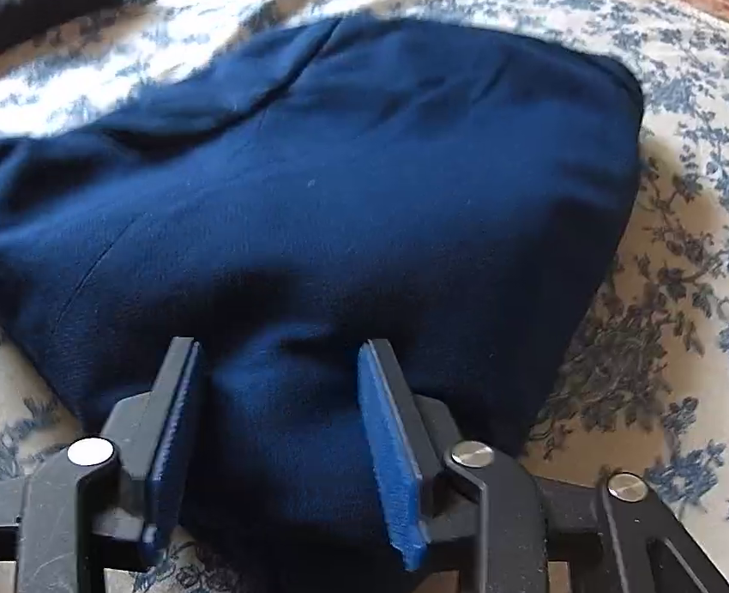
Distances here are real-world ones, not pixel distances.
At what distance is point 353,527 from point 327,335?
4.9 centimetres

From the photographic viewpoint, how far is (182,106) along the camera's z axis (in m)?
0.22

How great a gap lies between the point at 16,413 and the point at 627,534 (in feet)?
0.63

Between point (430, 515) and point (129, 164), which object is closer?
point (430, 515)

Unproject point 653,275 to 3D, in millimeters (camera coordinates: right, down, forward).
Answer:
(150, -5, 245)

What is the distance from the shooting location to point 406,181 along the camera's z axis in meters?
0.18

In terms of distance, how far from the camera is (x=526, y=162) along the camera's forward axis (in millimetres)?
202

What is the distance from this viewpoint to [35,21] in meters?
0.37

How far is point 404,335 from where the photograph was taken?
5.54 inches

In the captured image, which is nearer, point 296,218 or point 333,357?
point 333,357

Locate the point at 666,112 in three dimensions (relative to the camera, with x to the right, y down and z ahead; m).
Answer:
(0.250, -0.134, 0.358)

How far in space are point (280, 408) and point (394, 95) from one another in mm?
173

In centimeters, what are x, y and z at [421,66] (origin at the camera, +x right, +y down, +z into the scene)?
(3.2, -11.7, 25.5)

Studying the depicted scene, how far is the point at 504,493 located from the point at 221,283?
9.4 centimetres

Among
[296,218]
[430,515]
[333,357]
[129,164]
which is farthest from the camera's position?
[129,164]

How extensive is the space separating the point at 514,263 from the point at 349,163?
0.233 feet

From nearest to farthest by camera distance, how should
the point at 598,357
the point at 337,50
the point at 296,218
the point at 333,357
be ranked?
the point at 333,357 < the point at 296,218 < the point at 598,357 < the point at 337,50

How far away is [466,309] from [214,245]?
0.241 feet

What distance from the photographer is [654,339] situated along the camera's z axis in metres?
0.22

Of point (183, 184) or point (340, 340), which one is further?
point (183, 184)

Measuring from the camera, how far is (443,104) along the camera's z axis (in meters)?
0.24

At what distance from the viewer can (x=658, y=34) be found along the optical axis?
46.5 centimetres

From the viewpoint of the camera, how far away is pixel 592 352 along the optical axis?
21.1 cm
